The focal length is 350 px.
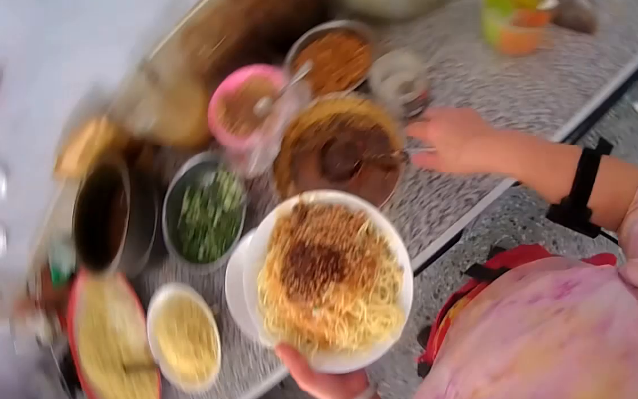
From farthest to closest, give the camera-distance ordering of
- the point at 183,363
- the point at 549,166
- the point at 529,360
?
1. the point at 183,363
2. the point at 549,166
3. the point at 529,360

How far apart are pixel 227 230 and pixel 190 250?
0.09 m

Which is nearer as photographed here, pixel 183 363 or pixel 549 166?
pixel 549 166

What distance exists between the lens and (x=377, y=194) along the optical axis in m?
0.52

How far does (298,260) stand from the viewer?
34.3 cm

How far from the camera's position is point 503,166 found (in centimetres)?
31.6

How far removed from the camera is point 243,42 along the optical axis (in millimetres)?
574

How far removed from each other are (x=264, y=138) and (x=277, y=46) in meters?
0.27

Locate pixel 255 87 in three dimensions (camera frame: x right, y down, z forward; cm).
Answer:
(-11.4, -19.0, 57.7)

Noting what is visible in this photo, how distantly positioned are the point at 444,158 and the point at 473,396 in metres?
0.24

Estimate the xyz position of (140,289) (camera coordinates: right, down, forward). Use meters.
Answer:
(-0.426, 0.195, 0.723)

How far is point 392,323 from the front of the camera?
33.7 centimetres

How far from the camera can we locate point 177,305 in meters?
0.60

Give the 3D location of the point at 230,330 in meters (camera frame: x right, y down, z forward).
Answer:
(-0.176, 0.240, 0.620)

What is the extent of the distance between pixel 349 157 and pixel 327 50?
8.61 inches

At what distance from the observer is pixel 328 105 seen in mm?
548

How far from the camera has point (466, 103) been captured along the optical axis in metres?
0.53

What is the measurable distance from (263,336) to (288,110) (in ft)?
1.10

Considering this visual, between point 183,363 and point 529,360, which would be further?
point 183,363

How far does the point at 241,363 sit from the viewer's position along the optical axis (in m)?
0.60

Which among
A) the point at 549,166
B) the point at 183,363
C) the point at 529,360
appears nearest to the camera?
the point at 529,360

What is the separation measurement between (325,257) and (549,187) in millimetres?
232
